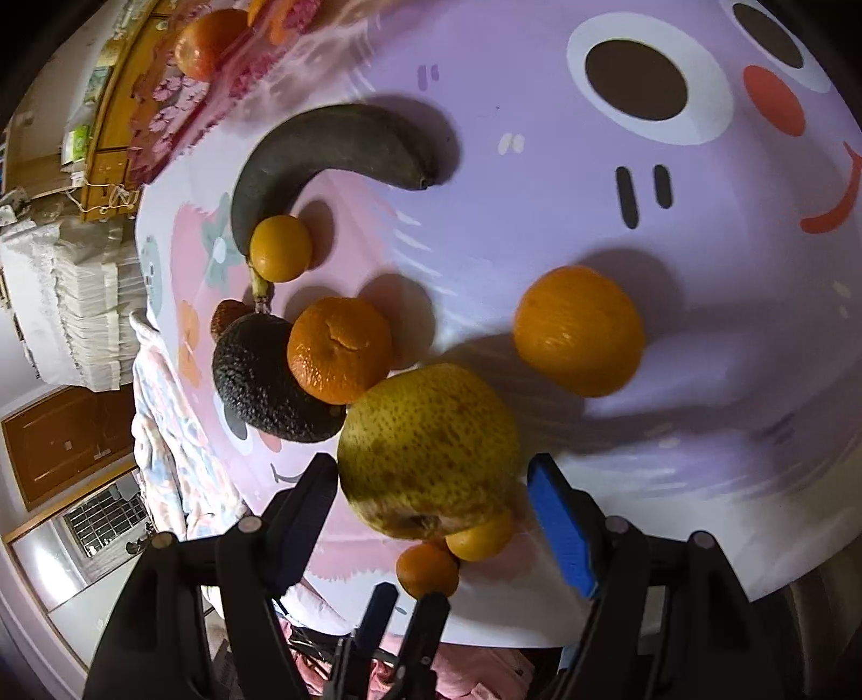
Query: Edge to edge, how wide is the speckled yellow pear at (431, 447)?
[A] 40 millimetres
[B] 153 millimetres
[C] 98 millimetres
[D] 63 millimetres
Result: D
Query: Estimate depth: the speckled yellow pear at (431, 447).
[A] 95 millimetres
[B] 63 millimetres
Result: A
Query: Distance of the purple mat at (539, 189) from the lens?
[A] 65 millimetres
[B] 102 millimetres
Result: B
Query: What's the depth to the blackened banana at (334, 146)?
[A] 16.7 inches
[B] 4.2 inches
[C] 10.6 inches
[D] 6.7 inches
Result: B
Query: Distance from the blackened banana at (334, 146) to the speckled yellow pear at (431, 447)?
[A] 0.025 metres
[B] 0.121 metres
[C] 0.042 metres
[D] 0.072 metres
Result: B
